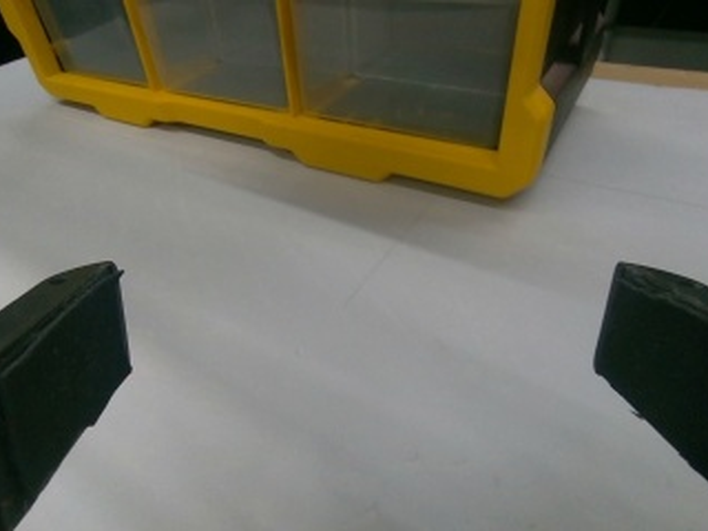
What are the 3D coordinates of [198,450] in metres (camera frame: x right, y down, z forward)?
(-0.049, 0.058, 0.148)

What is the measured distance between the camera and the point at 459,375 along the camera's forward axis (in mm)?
167

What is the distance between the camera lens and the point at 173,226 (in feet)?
0.80

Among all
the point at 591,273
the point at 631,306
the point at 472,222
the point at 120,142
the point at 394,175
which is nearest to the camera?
the point at 631,306

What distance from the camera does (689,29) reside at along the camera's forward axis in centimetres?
130.7

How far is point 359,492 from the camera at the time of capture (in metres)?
0.14

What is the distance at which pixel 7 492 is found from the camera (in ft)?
0.19

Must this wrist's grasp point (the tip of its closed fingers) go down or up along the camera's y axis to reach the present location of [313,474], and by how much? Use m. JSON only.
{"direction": "down", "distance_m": 0.056}

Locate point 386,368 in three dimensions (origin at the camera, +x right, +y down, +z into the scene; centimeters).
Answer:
(1.1, 3.6, 17.0)

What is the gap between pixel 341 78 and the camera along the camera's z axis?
250 mm

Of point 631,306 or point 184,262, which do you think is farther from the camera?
point 184,262

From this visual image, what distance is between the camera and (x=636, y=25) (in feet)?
4.46

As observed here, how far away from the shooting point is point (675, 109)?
31.7cm

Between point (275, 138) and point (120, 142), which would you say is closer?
point (275, 138)

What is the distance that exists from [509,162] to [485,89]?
0.03 metres

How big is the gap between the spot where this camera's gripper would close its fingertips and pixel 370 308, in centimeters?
8.1

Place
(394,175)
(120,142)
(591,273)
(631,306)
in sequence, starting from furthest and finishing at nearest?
(120,142) → (394,175) → (591,273) → (631,306)

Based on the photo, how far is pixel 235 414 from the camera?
0.16 metres

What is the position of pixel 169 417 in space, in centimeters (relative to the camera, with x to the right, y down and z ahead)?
(-6.2, 5.1, 15.8)

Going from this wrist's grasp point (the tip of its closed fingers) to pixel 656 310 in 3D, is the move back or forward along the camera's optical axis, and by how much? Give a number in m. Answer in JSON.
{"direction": "back", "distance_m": 0.032}

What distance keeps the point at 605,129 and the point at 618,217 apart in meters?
0.10

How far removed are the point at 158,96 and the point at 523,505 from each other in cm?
31.6

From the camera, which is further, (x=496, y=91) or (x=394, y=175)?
(x=394, y=175)

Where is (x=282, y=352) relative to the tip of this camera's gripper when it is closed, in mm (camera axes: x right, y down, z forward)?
(-28, 26, 64)

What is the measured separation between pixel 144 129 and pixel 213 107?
73mm

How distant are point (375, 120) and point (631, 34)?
4.763ft

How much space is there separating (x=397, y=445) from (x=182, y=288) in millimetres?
115
